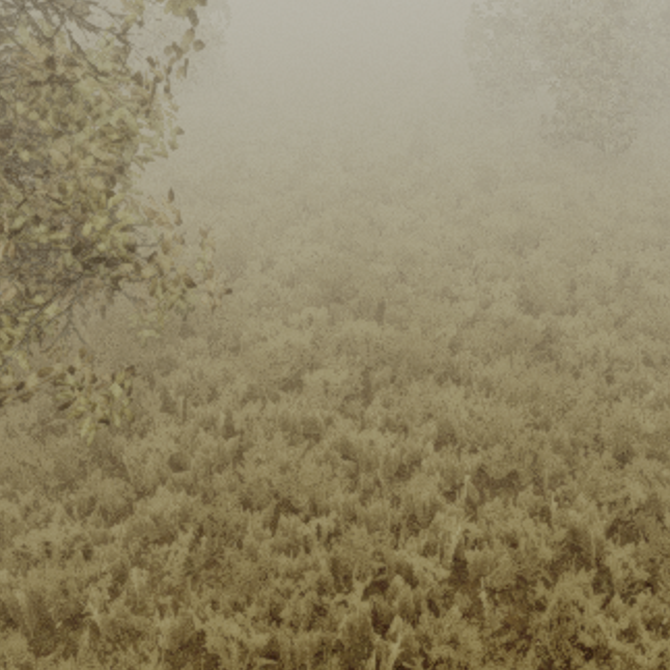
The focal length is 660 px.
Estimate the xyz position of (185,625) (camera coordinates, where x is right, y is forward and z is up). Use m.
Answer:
(-1.15, 5.79, -2.17)

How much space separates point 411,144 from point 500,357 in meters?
10.5

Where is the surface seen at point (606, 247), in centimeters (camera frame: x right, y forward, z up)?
(482, 1147, 159)

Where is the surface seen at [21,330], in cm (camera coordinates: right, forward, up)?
(-259, 573, 9)

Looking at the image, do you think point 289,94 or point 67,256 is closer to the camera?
point 67,256

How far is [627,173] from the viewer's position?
1480cm

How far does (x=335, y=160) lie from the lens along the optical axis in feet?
50.0

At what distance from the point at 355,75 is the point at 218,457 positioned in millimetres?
21638

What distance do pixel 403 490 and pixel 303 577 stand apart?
4.12 ft

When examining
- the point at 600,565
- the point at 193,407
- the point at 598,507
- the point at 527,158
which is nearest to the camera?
the point at 600,565

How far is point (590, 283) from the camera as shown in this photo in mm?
10333

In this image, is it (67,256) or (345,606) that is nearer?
(67,256)

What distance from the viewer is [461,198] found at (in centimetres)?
1417

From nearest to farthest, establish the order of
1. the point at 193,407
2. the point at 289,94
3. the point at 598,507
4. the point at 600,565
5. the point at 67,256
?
1. the point at 67,256
2. the point at 600,565
3. the point at 598,507
4. the point at 193,407
5. the point at 289,94

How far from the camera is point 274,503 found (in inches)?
258

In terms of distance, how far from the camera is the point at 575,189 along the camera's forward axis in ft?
48.6

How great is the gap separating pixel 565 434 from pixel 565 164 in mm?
9530

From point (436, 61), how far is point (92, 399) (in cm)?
2983

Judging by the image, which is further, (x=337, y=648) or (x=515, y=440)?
(x=515, y=440)

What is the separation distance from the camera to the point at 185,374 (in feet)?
27.1

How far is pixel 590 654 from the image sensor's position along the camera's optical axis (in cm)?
569

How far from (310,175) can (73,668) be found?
1122 cm

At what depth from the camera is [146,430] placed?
7.94 metres
